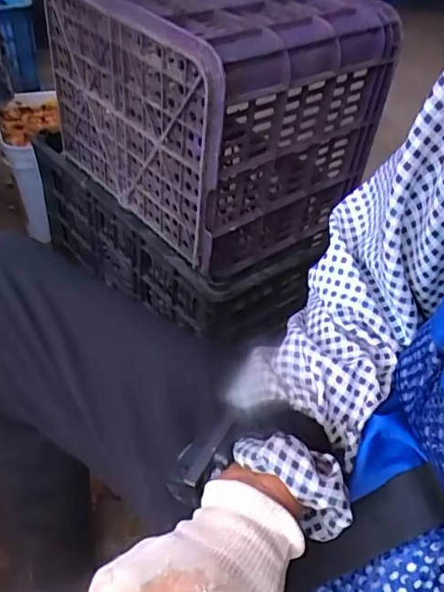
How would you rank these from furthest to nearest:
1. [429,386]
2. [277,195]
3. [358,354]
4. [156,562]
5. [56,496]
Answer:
[277,195]
[56,496]
[358,354]
[429,386]
[156,562]

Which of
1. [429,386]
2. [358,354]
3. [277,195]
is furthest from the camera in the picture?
[277,195]

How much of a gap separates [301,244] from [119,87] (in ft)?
1.16

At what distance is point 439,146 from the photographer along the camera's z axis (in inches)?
11.11

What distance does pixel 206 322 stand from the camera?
0.68 meters

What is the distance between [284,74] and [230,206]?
0.538ft

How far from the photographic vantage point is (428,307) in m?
0.34

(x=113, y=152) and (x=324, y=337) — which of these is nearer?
(x=324, y=337)

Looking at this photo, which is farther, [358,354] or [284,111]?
[284,111]

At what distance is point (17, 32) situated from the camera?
1.23 m

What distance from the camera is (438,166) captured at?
290 millimetres

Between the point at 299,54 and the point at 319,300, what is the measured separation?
0.34m

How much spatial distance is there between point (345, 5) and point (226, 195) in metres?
0.30

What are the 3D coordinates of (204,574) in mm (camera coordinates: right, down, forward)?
(-7, 119, 229)

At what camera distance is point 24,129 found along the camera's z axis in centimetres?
100.1

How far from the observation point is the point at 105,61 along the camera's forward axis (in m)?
0.64

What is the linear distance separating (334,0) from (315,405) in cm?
58.5

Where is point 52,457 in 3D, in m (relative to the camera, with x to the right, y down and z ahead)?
(-0.157, 0.149, 0.491)

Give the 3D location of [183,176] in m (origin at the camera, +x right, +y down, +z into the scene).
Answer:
(-0.044, -0.139, 0.607)

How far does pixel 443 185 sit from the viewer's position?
0.27m

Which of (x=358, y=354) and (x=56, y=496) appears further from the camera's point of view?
(x=56, y=496)

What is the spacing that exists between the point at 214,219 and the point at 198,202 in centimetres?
3.8

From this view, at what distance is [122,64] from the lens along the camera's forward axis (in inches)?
23.49
